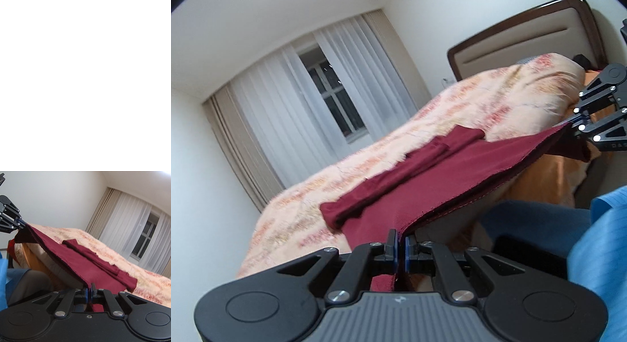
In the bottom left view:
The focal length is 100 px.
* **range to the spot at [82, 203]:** 2.33m
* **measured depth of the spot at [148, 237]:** 3.10m
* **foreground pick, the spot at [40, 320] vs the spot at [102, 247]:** The spot at [40, 320]
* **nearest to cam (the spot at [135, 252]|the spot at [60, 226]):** The spot at [60, 226]
